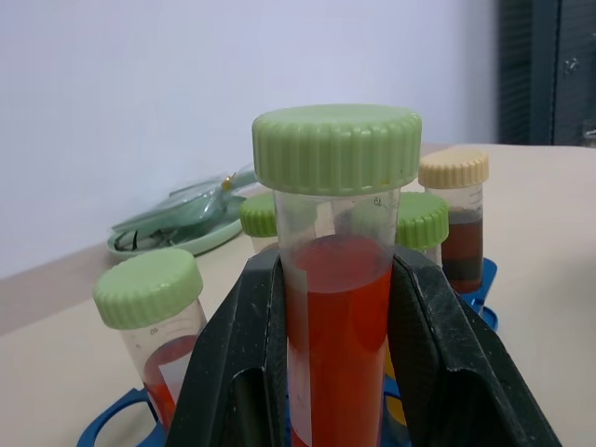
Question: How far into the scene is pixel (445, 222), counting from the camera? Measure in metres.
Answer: 0.141

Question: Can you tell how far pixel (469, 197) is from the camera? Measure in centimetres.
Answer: 17.9

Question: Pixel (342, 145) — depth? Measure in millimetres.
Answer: 63

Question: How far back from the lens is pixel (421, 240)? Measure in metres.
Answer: 0.123

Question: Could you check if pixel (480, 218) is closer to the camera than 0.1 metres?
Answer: Nope

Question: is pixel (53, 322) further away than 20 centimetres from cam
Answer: Yep

